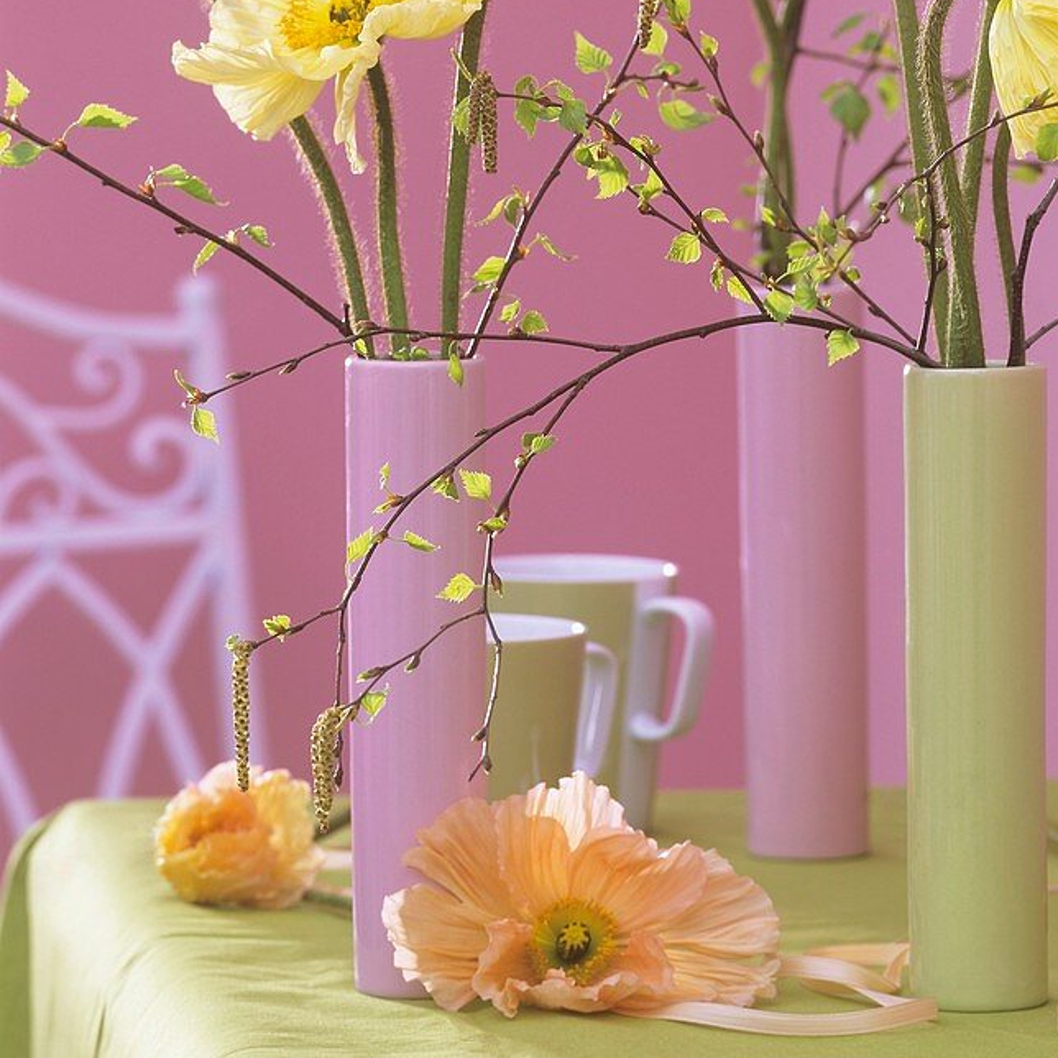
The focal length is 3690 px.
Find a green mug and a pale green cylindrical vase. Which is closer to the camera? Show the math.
Green mug: at (547, 703), depth ≈ 133.4 cm
Pale green cylindrical vase: at (976, 687), depth ≈ 117.2 cm
Comparison: 117.2 < 133.4
Closer: pale green cylindrical vase
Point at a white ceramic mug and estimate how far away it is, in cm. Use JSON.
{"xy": [636, 646], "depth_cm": 149.1}
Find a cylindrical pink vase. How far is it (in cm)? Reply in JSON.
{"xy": [400, 623], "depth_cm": 120.5}
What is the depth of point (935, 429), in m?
1.178
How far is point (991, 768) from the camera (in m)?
1.173
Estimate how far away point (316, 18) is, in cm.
120.2
